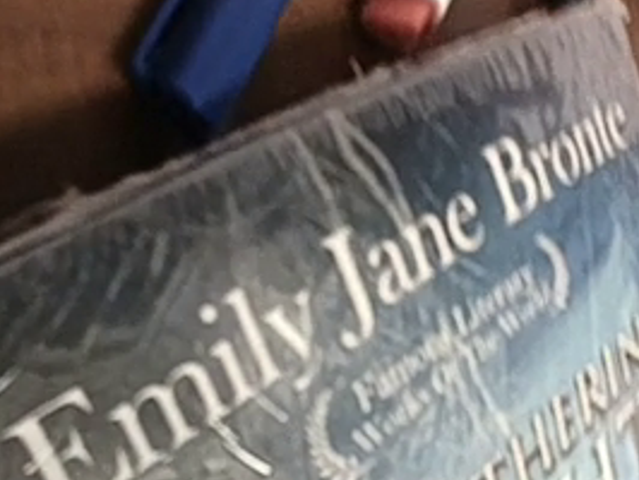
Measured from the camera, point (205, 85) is 100 millimetres away.
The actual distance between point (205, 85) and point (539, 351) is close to 61 millimetres.
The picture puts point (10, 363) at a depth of 68 millimetres.
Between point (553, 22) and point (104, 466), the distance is 99 millimetres.
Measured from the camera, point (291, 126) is 92 millimetres away.
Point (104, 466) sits 73 millimetres from the camera.
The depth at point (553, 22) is 127 millimetres.
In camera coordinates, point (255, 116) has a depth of 114 millimetres.
